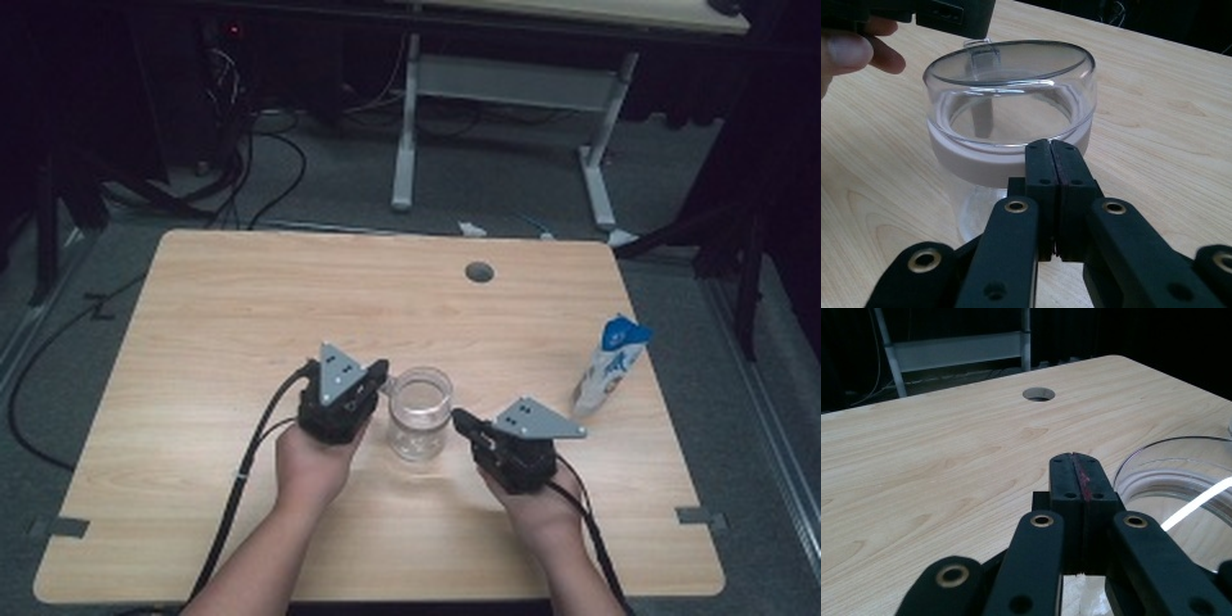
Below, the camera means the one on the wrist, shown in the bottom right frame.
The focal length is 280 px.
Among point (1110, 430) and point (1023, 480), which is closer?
point (1023, 480)

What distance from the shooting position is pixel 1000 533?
0.746ft

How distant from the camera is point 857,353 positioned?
150.4cm

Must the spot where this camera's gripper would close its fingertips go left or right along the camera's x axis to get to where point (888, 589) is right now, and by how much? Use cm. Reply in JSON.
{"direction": "left", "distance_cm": 11.0}

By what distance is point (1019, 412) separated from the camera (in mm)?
379

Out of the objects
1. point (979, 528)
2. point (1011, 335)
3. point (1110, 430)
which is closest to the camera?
point (979, 528)

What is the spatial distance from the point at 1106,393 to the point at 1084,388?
37 mm

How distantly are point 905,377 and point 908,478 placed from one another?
1.46 metres

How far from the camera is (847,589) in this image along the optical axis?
19.4 cm

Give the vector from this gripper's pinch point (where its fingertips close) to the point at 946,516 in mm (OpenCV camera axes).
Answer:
(-85, 39, 129)

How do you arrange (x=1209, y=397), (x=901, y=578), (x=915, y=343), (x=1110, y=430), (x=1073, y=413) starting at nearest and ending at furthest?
(x=901, y=578) < (x=1110, y=430) < (x=1073, y=413) < (x=1209, y=397) < (x=915, y=343)

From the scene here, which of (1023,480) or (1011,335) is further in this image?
(1011,335)

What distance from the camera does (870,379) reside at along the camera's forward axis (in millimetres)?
1596

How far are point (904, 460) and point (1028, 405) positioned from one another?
180mm

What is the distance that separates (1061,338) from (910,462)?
200.7 centimetres

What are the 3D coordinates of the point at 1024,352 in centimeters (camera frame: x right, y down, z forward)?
(-0.8, -65.4, 166.2)

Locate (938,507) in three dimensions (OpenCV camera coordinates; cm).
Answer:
(-7.6, 4.0, 24.9)

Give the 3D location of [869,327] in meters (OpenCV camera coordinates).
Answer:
(-0.787, -0.675, 1.446)

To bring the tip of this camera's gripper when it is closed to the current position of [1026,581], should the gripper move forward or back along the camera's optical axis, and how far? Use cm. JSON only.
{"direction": "back", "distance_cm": 6.1}

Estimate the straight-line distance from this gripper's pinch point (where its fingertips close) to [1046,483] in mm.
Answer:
160

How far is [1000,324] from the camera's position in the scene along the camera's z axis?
1.63 metres

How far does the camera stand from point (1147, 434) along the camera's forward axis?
33.9 centimetres

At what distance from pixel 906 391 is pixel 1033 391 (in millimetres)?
1338

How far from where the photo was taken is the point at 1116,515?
74 mm

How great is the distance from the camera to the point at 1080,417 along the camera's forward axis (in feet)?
1.21

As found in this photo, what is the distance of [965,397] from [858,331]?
1.40 meters

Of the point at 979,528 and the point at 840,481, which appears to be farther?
the point at 840,481
